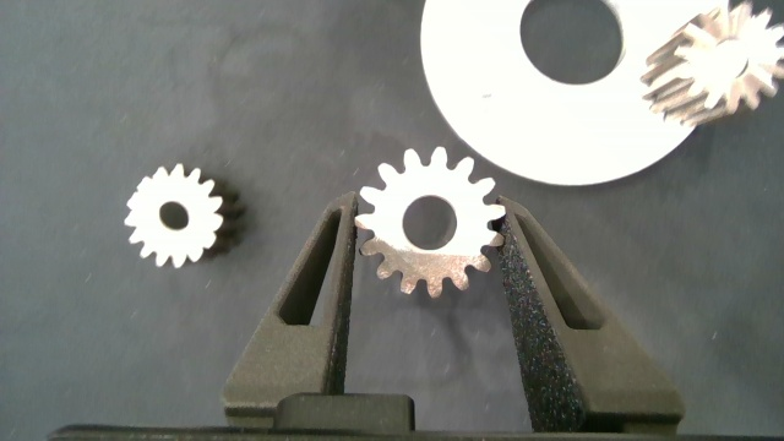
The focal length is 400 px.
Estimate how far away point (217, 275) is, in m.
0.193
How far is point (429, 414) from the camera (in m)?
0.188
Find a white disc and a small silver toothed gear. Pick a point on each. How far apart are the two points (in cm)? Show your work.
White disc: pixel (570, 134), depth ≈ 17.9 cm
Small silver toothed gear: pixel (429, 265), depth ≈ 11.0 cm
Difference in the image plane ≈ 8.7 cm
Depth difference = 17.9 - 11.0 = 6.9 cm
Straight-line distance = sqrt(difference in the image plane^2 + depth difference^2) = sqrt(8.7^2 + 6.9^2) = 11.1 cm
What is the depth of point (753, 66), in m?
0.148
